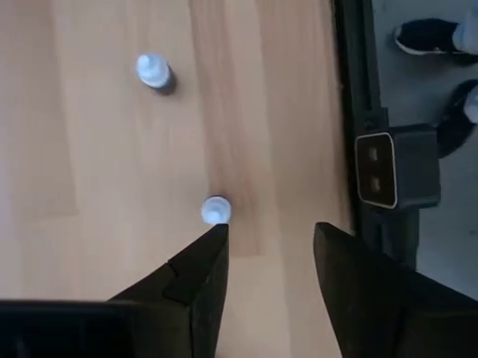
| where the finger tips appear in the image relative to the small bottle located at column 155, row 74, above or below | below |
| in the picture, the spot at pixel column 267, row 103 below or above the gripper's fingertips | above |
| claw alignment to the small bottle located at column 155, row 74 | 2 inches to the left; 2 inches up |
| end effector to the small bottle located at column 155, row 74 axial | 4 inches |
